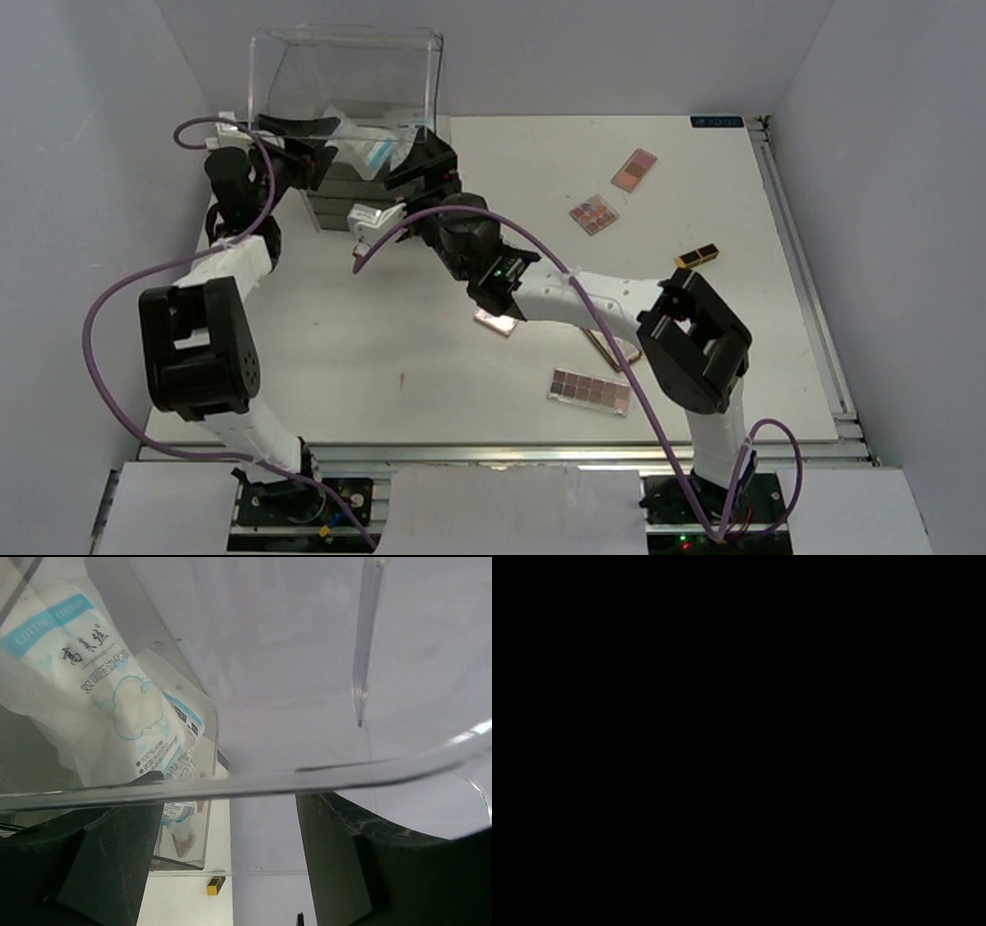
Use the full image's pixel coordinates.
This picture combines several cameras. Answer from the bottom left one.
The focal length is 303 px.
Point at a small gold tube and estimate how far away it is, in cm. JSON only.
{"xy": [216, 885], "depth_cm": 69.5}
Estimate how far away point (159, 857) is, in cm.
24.5
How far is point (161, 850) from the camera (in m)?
0.247
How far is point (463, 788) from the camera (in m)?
0.876
